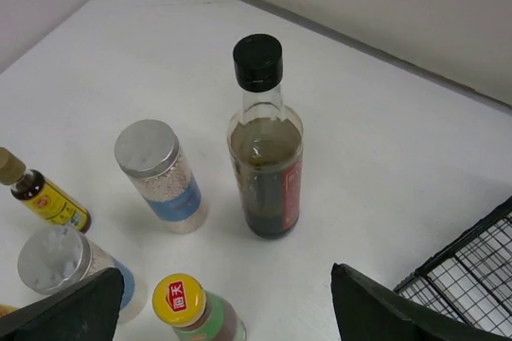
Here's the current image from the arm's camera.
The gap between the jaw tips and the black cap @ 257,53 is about 151 mm.
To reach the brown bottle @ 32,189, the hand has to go left.
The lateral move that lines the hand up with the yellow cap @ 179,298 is 32 mm left.
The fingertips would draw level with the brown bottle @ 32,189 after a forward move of 191 mm.
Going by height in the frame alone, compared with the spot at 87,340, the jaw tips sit higher.
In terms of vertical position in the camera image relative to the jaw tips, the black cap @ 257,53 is further up.
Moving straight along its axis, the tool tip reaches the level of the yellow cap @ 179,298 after 34 mm.
